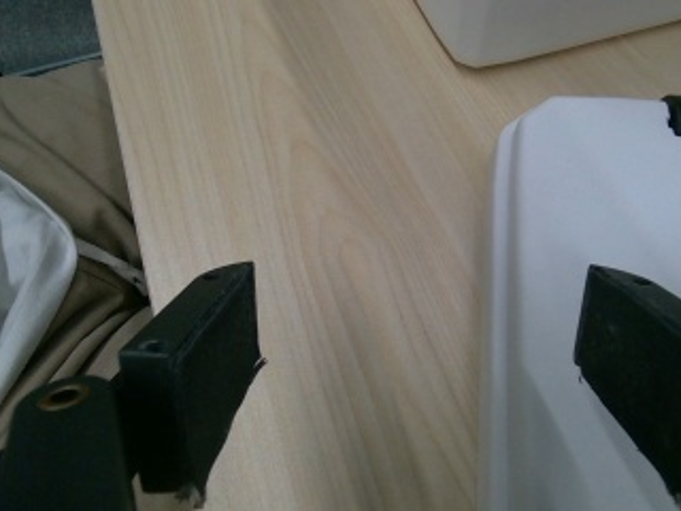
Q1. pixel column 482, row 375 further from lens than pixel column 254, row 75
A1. no

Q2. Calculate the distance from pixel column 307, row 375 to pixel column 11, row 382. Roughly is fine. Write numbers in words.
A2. seventeen centimetres

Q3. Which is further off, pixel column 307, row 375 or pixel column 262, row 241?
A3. pixel column 262, row 241

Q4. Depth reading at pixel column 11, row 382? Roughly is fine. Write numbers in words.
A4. twenty-three centimetres

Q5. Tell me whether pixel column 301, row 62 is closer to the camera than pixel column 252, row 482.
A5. no

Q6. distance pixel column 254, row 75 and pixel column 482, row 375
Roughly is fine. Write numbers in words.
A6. sixteen centimetres

